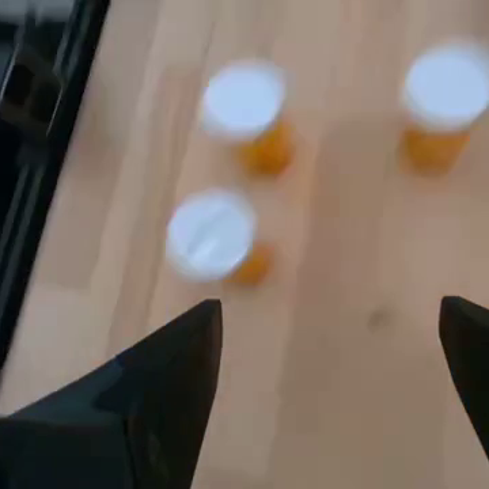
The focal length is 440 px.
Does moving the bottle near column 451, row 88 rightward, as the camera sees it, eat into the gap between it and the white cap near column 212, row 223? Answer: No.
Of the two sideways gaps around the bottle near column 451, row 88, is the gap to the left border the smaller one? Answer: No.
